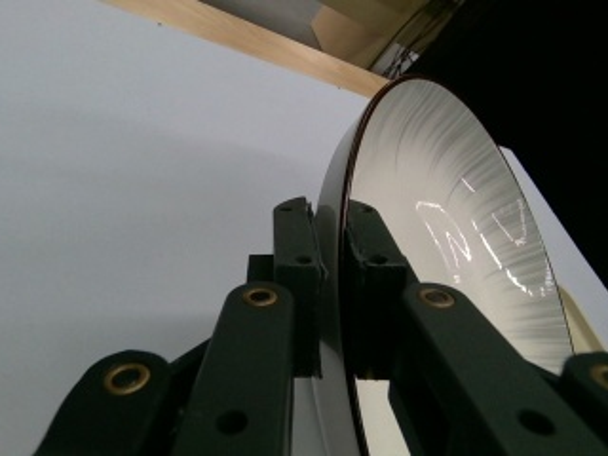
the surface at 455,113 z distance from camera (cm): 18.0
nearer the camera, the surface at 141,31 or the plate located at 451,217: plate located at 451,217
depth at the surface at 177,247 (cm): 21.9
the surface at 282,160 camera depth (cm): 31.6
measured depth of the surface at 71,198 (cm): 19.7
lens-to-surface at 525,253 distance (cm): 21.1
